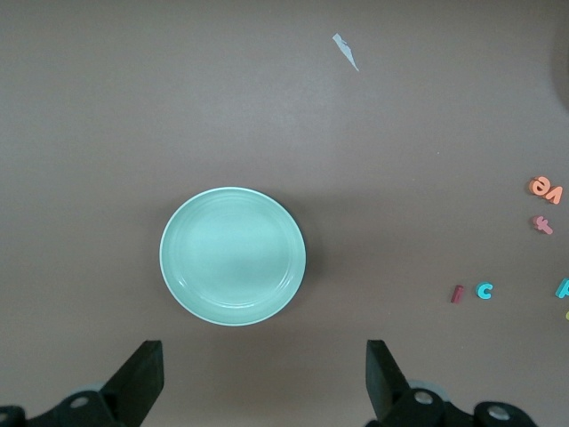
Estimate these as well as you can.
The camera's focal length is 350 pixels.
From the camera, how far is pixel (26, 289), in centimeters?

Approx. 49.3 centimeters.

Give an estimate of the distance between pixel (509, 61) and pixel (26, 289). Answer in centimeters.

Approx. 74.4 centimeters.

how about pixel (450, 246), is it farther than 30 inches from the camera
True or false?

False.

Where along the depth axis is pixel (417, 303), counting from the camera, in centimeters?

Approx. 51.8 centimeters.

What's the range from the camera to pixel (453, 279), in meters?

Approx. 0.512 meters.

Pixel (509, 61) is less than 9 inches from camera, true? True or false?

False.

